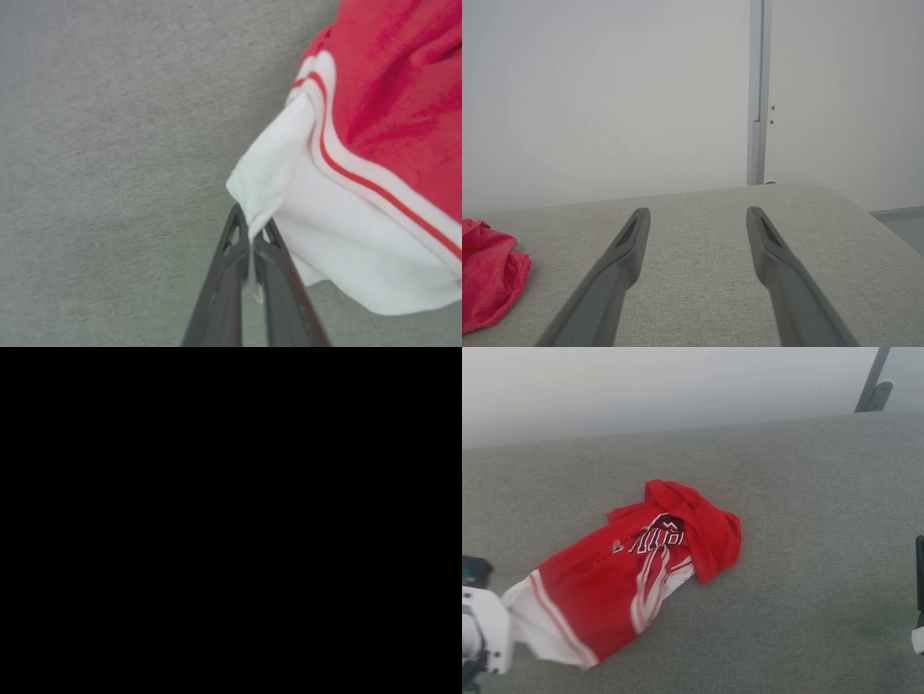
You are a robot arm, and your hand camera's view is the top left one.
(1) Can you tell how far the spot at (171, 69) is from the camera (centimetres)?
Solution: About 16.1 centimetres from the camera.
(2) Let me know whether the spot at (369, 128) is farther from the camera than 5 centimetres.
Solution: Yes
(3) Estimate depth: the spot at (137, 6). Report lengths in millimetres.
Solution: The spot at (137, 6) sits about 177 millimetres away.
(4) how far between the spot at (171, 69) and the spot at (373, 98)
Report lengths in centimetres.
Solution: Estimated: 11.8 centimetres.
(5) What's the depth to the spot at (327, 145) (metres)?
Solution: Roughly 0.117 metres.
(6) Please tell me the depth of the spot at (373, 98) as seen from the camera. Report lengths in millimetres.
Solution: Somewhere near 117 millimetres.
